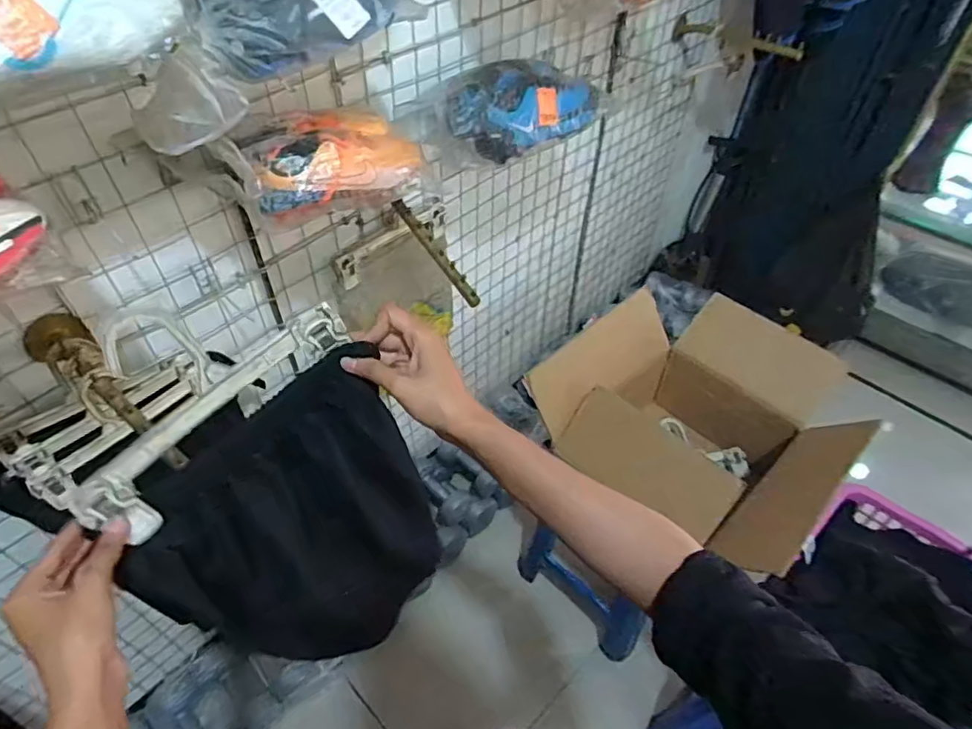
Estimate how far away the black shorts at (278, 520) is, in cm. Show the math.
Edge pixels: (118, 586), (379, 388)
Real size ≈ 32.1 cm
Size in the image = sqrt((379 - 118)^2 + (586 - 388)^2) = 328 px
Focal length ≈ 580 px
Depth = focal length * real size / size in the image = 580 * 32.1 / 328 = 56.8 cm
